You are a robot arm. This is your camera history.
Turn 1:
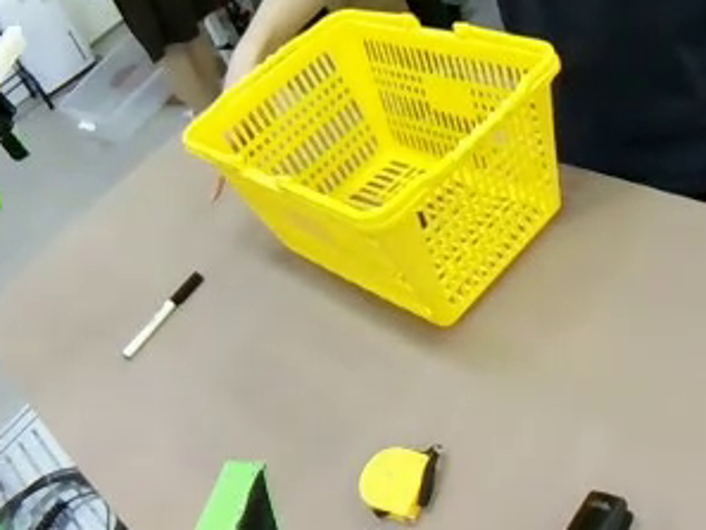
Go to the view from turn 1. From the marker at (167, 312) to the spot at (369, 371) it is 37.9 centimetres.
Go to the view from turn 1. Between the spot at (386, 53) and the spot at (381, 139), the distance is 14.1 centimetres.
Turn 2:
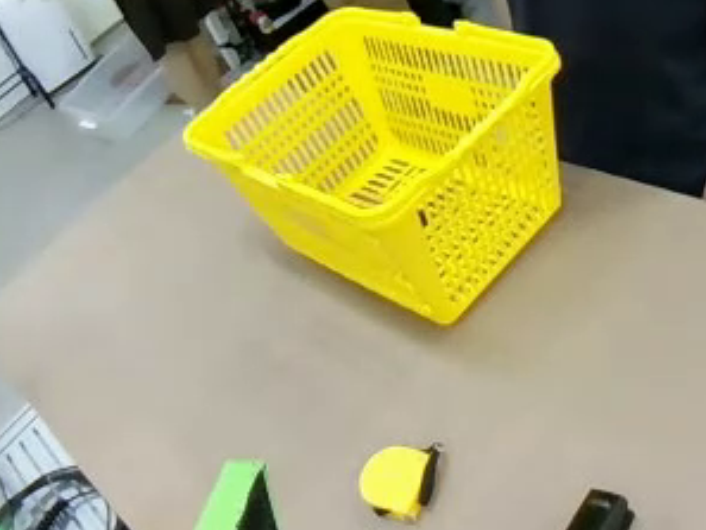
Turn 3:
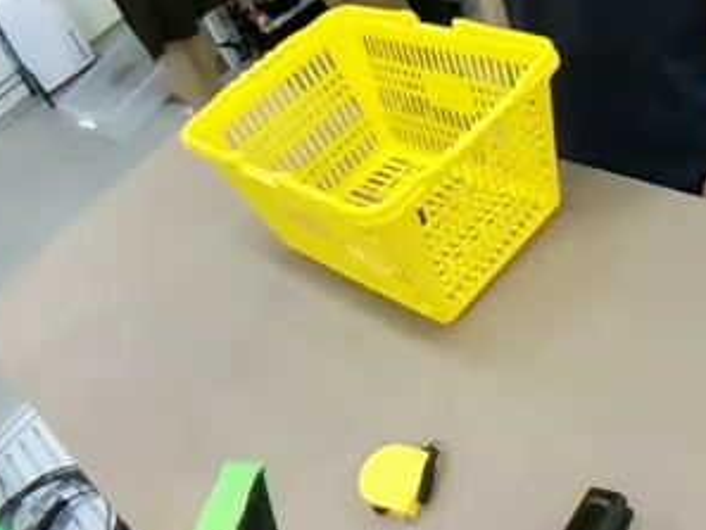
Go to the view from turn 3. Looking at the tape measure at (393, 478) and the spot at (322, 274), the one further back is the spot at (322, 274).
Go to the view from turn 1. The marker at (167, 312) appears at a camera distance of 116.3 centimetres.
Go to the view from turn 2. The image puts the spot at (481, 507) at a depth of 71.6 centimetres.
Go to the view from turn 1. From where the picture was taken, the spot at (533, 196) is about 84.5 centimetres away.
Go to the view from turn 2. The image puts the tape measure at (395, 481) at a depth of 71.8 centimetres.
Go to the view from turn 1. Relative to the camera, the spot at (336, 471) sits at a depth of 83.0 centimetres.
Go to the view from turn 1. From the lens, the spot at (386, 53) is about 96.9 centimetres away.
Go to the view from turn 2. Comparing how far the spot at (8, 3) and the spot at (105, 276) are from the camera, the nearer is the spot at (105, 276).
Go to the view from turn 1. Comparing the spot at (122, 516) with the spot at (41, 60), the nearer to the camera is the spot at (122, 516).
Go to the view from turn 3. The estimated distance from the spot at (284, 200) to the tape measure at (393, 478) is 30.7 centimetres.
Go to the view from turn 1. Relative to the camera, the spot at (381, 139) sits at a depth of 108.4 centimetres.
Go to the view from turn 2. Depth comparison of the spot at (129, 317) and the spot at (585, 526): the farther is the spot at (129, 317).
